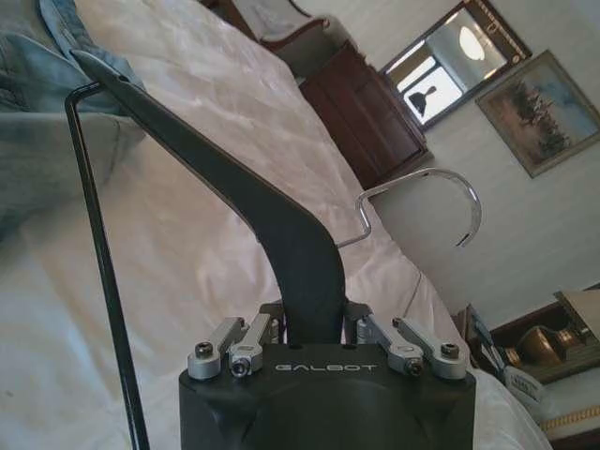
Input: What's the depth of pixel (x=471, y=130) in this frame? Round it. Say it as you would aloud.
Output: Three hundred eighteen centimetres.
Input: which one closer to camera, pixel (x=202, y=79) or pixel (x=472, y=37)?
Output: Pixel (x=202, y=79).
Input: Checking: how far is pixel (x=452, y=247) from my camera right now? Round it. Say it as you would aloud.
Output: Three hundred thirty-one centimetres.
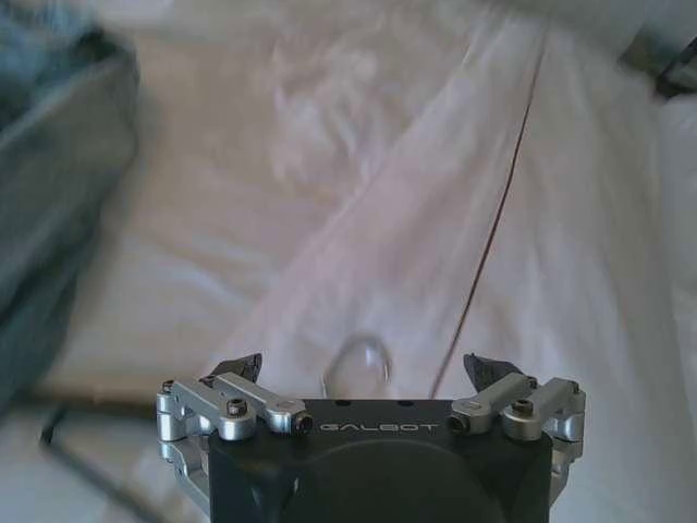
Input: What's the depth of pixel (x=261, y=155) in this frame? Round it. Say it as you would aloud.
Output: Sixty-one centimetres.
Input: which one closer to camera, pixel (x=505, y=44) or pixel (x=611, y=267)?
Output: Pixel (x=611, y=267).
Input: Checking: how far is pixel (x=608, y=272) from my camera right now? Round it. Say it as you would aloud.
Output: Fifty-five centimetres.
